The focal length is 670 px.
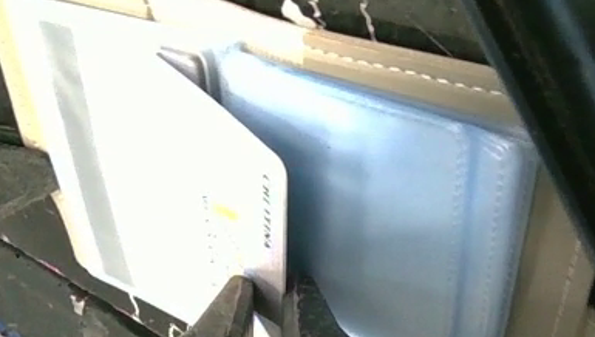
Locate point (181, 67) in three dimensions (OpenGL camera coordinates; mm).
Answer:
(-26, 22, -151)

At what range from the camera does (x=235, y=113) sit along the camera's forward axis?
0.147m

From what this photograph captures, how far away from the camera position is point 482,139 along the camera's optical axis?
0.374 feet

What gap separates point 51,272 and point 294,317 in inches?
7.16

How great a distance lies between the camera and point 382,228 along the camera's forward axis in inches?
5.37

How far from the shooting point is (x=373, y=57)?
0.405 feet

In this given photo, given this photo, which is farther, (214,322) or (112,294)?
(112,294)

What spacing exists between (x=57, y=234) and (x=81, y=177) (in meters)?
0.059

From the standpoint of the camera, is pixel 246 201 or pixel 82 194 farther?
pixel 82 194

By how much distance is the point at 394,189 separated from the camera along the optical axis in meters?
0.130

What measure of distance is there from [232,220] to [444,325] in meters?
0.054

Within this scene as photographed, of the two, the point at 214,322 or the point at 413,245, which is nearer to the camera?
the point at 214,322

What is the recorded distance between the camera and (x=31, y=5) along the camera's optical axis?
16.5 cm

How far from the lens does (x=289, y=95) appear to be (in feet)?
0.447

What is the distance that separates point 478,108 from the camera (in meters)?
0.115

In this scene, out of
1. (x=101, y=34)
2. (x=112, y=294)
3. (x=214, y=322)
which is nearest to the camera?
(x=214, y=322)

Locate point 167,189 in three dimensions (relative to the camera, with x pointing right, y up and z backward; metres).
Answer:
(-0.033, -0.006, -0.171)

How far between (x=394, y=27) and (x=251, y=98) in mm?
37

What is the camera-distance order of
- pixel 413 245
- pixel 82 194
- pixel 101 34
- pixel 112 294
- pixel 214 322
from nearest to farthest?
pixel 214 322 < pixel 413 245 < pixel 101 34 < pixel 82 194 < pixel 112 294

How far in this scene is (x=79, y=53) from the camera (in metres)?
0.167

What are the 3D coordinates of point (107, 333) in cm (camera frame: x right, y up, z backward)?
(-7.5, -6.5, -26.2)

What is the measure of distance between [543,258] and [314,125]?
5.1 cm

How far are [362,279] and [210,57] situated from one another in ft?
0.190
